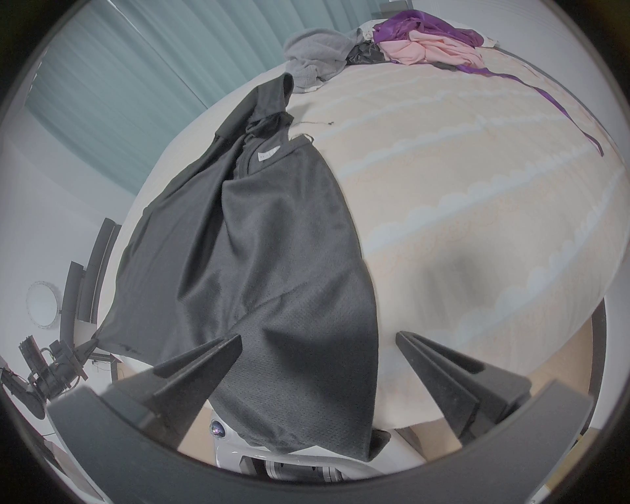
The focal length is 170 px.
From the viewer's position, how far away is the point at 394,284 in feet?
0.320

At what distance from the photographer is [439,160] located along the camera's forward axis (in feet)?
0.376

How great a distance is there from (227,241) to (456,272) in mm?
194

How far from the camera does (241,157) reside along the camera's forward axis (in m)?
0.221

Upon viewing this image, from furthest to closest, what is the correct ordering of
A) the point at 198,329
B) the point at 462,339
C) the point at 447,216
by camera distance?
the point at 198,329 → the point at 447,216 → the point at 462,339

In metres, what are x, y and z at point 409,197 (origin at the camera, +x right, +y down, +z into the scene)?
(0.071, -0.041, 0.114)

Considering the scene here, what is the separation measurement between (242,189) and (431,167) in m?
0.174

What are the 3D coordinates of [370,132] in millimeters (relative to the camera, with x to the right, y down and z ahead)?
(61, -130, 155)

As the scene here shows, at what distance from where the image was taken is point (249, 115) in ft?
0.707

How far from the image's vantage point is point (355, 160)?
146 mm

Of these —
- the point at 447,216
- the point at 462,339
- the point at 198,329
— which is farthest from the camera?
the point at 198,329

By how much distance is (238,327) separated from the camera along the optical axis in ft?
0.370

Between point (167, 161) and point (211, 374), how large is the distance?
896 millimetres

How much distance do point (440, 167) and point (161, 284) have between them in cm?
36.0

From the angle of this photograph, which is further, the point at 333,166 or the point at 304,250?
the point at 333,166

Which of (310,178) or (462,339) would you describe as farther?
(310,178)

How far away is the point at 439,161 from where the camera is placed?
0.375 feet

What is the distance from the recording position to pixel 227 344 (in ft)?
0.261

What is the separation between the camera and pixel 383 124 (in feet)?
0.505

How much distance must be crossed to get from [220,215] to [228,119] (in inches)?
7.29

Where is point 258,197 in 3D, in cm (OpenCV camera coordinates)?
(-5.3, -5.2, 15.2)

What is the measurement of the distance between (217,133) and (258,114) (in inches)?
3.45

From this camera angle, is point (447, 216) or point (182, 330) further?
point (182, 330)
